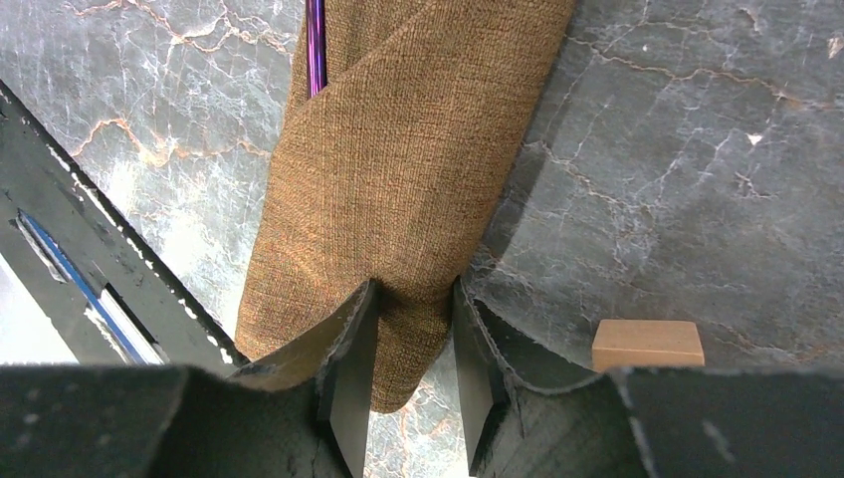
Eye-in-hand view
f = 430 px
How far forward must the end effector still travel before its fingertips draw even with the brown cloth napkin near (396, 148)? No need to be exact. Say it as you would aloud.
Eighteen millimetres.

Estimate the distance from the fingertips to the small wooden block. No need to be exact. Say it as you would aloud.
Seventy millimetres.

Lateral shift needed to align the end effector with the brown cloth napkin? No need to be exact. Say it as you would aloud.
Five millimetres left.

